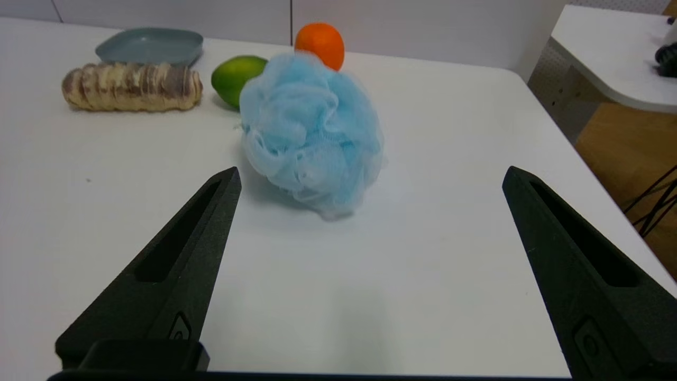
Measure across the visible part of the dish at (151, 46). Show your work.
Real size ≈ 14.0 cm
Edges: (101, 43), (202, 49)
Size in the image = √((202 - 101)² + (49 - 43)²) = 101 px
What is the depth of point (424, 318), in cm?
25.7
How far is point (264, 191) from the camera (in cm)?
33.9
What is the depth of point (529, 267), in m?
0.299
